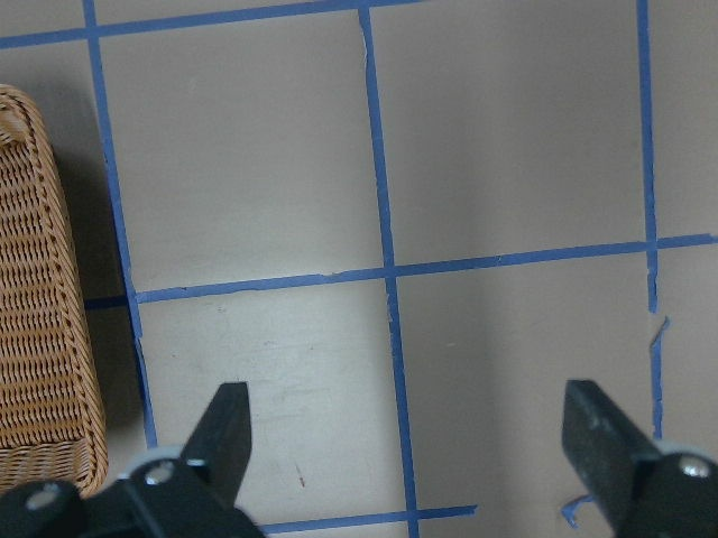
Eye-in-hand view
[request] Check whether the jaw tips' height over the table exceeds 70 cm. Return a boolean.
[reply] false
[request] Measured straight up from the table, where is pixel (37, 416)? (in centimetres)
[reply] 2.2 cm
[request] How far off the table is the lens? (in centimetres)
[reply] 47.3 cm
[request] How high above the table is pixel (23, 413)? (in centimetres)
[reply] 2.0 cm
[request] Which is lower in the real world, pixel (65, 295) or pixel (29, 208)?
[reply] pixel (29, 208)
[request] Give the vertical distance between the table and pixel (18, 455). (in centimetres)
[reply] 2.7 cm
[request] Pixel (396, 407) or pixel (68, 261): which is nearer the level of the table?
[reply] pixel (396, 407)
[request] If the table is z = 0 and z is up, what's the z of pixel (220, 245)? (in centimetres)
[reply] 0.0 cm
